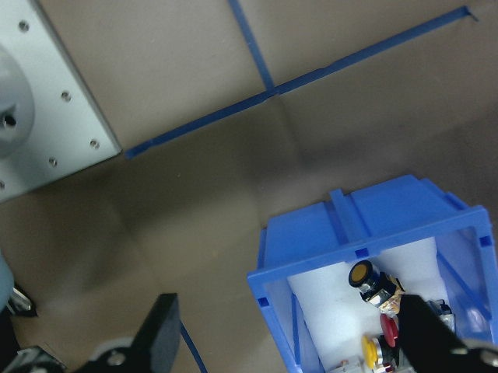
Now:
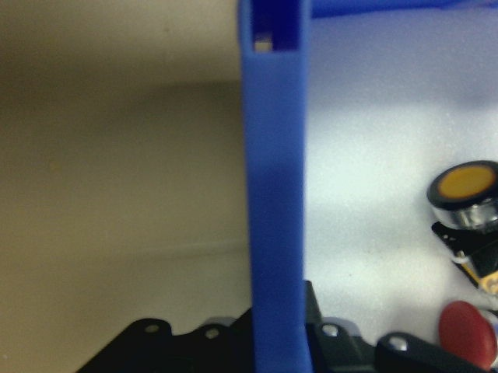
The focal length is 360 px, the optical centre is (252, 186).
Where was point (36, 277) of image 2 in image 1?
[221, 303]
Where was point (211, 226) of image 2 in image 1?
hidden
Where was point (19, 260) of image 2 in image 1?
[210, 296]
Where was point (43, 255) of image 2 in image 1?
[222, 291]
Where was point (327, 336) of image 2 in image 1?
on the gripper
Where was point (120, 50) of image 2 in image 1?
[241, 178]
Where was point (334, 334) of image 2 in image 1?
on the gripper
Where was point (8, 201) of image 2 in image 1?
[198, 267]
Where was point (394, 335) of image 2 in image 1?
on the gripper
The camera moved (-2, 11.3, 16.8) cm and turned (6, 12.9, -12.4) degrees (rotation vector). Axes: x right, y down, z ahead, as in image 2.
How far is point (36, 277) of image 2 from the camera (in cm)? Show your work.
In image 1: (221, 303)
Lens distortion: small
With the camera's turn undone = (221, 303) rotated by (-6, -12.9, 12.4) degrees = (102, 334)
Disparity in x = 102 − 36 = 66 px
Pixels from centre = 102 − 252 = -150 px
Depth = (focal length × move right − pixels from centre × move ahead) ÷ disparity = (360 × (-2) − (-150) × 16.8) ÷ 66 = (-720 − (-2520)) ÷ 66 = 1800 ÷ 66 = 27.3 cm
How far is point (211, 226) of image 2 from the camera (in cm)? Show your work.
In image 1: hidden, so can't triangulate
Estimated depth ≈ 27.2 cm
